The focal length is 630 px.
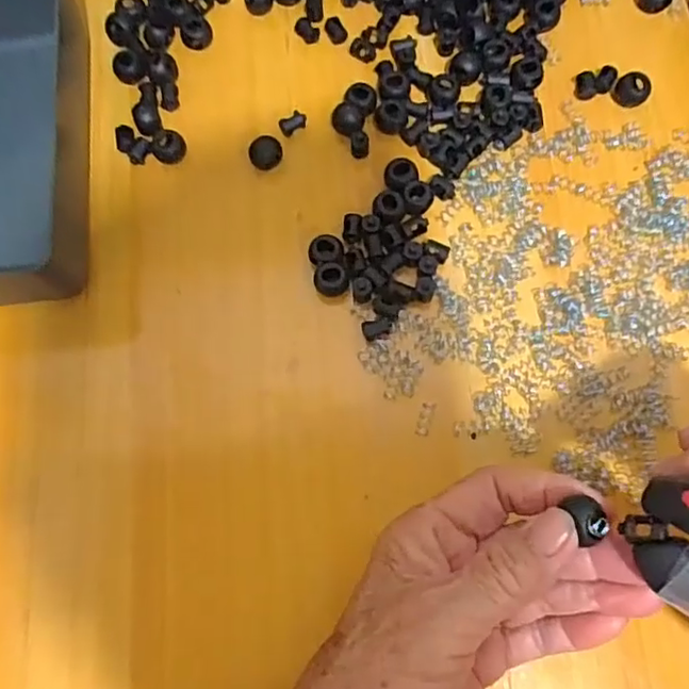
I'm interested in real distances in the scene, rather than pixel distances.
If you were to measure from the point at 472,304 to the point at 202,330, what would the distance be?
13.7 centimetres

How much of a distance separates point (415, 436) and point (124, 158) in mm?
219

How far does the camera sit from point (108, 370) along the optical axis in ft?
1.05

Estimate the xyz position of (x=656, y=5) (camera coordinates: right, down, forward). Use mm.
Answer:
(177, -193, 358)

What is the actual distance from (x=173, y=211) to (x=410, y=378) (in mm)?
158

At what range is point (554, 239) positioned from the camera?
1.060 feet

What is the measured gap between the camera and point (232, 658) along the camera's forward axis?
0.902ft

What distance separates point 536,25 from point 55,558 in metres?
0.37

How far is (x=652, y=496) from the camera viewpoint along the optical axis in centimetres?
20.2

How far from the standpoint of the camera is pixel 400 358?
0.31 m

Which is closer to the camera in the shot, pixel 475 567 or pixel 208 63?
pixel 475 567

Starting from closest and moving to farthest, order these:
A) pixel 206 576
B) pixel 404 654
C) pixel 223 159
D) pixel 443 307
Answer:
pixel 404 654 → pixel 206 576 → pixel 443 307 → pixel 223 159

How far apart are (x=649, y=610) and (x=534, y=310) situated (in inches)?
5.80

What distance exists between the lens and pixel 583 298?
1.028ft

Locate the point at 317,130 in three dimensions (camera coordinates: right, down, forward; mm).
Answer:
(-15, -119, 353)

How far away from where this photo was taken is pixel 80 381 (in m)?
0.32

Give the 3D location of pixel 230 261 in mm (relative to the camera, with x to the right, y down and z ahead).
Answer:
(-59, -43, 332)

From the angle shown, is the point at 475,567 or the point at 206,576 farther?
the point at 206,576

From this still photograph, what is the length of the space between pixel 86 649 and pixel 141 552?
4.6 cm

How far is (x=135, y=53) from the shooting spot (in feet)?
1.19

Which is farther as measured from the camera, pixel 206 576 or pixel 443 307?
pixel 443 307

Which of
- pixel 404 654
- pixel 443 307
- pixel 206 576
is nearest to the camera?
pixel 404 654

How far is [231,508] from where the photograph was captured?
0.29 metres
